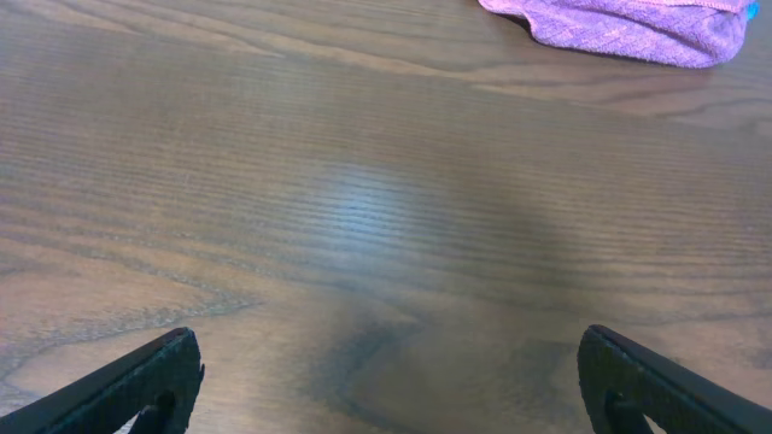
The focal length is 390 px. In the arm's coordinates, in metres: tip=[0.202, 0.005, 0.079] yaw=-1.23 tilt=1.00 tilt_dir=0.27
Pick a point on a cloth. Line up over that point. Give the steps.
Cloth: pixel (684, 34)
Going straight down, the gripper lands at: (361, 406)
Offset right in the image ≈ 0.255 m
Offset up in the image ≈ 0.278 m
Image right, in the arm's axes = (cos(yaw), sin(yaw)) = (cos(-1.23), sin(-1.23)) = (0.334, -0.942)
Image up, in the arm's axes = (-sin(yaw), cos(yaw)) = (0.942, 0.334)
Move = offset right × image right + offset up × image up = 0.255 × (0.334, -0.942) + 0.278 × (0.942, 0.334) = (0.347, -0.147) m
Target = tip + move = (0.202, 0.005) + (0.347, -0.147) = (0.549, -0.142) m
Distance to move = √(0.347² + (-0.147)²) = 0.377 m
Already lined up (within 0.02 m)? 0.377 ≥ 0.02, so no
